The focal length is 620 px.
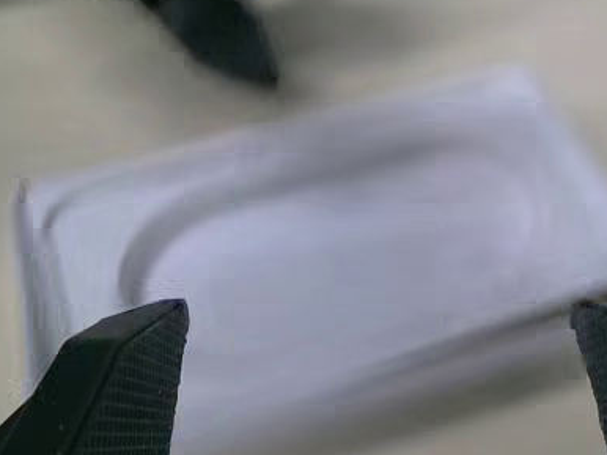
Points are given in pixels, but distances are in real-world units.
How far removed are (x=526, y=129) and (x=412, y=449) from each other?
0.146m

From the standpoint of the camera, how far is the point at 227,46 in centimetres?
21.0

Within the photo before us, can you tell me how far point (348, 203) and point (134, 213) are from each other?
73 mm

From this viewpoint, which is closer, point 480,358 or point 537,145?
point 480,358

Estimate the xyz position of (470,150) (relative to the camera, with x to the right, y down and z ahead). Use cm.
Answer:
(6.5, -2.9, 24.0)

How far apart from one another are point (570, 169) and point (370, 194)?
7.9 centimetres

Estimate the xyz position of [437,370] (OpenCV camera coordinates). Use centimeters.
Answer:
(3.8, 4.1, 17.2)

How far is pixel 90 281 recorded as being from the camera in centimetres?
19.5

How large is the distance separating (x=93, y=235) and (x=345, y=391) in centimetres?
9.9

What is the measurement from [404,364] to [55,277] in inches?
4.37

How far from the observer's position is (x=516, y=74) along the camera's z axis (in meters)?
0.273

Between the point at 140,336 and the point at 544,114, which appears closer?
the point at 140,336

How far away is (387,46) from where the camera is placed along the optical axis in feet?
0.928

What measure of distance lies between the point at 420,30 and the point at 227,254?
156 mm

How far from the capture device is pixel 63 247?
204mm

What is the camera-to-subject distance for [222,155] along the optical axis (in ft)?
0.764

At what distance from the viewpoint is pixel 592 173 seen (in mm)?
233

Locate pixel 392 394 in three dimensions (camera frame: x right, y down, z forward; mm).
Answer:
(25, 46, 168)

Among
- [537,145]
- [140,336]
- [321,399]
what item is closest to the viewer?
[140,336]

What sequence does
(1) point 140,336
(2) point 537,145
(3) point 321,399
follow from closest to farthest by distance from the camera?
(1) point 140,336 < (3) point 321,399 < (2) point 537,145

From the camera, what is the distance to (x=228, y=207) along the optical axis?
217 millimetres

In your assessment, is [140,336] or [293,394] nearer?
[140,336]

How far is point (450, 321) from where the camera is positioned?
184 millimetres
